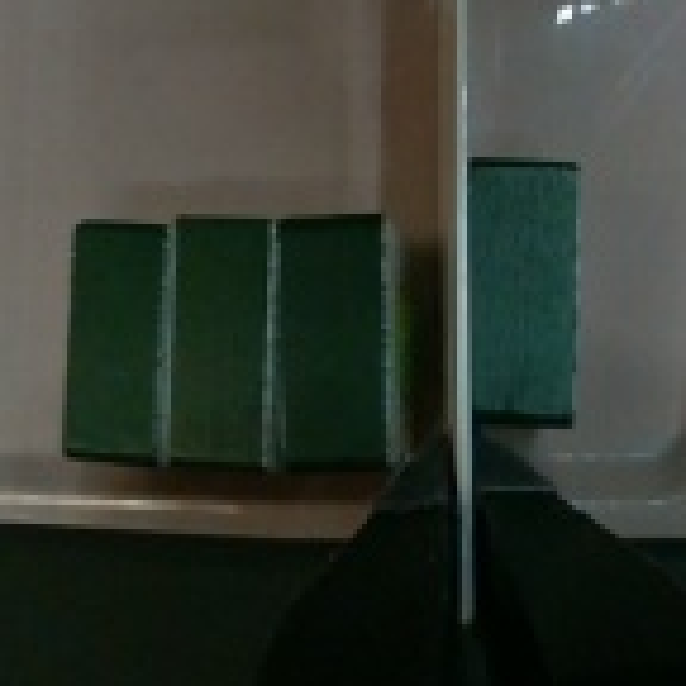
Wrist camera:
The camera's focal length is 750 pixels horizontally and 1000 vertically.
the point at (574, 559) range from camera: 4 in.
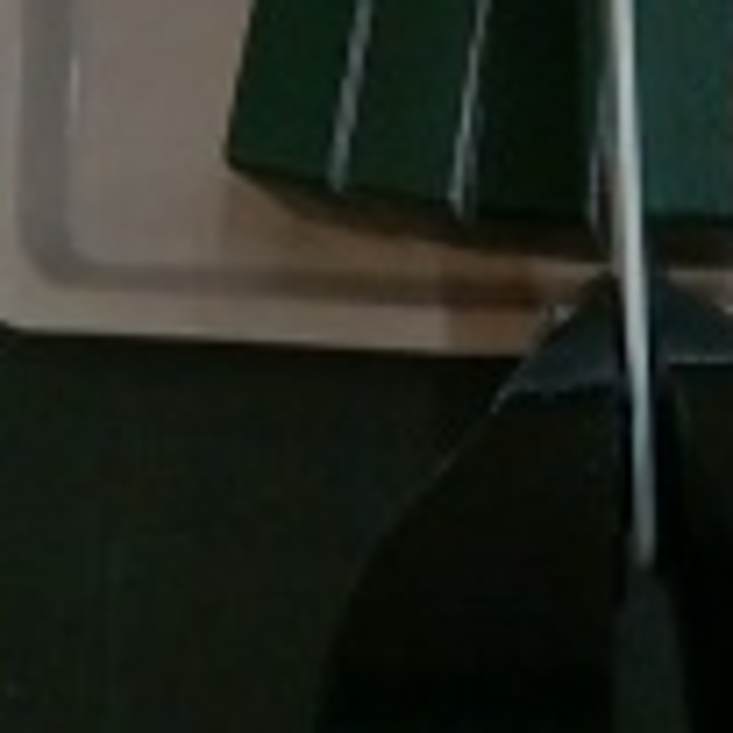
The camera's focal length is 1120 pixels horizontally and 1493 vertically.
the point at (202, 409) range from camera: 11 in.
